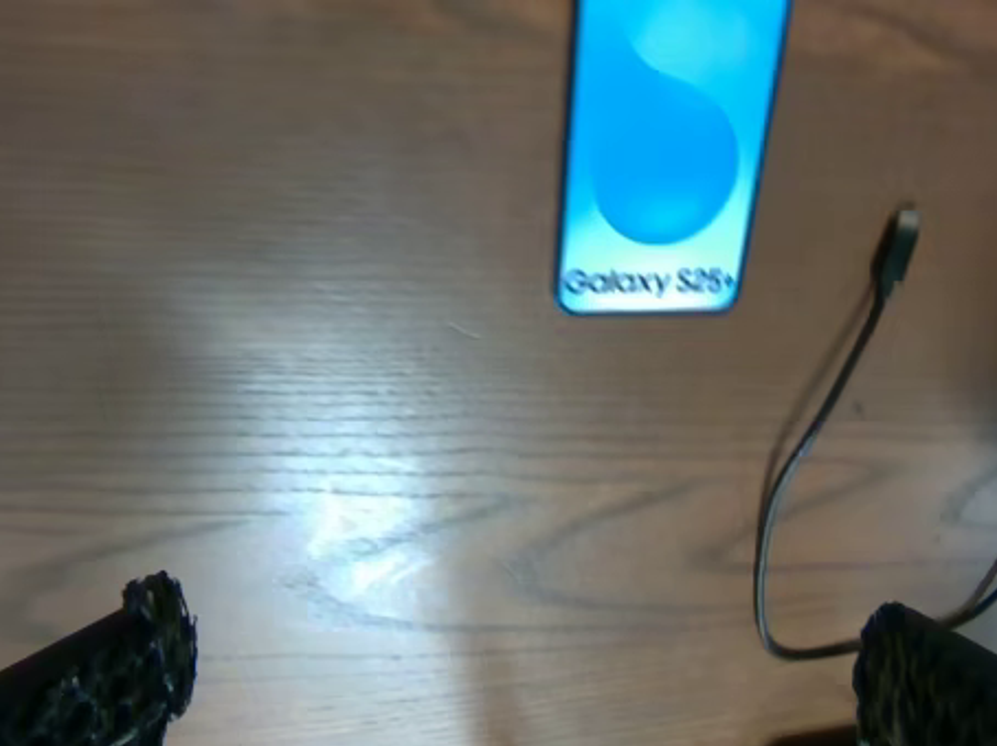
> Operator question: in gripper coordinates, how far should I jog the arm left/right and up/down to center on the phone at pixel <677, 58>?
It's 5 centimetres to the right and 7 centimetres up in the gripper's frame.
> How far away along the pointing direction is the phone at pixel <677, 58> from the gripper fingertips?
Looks like 19 centimetres.
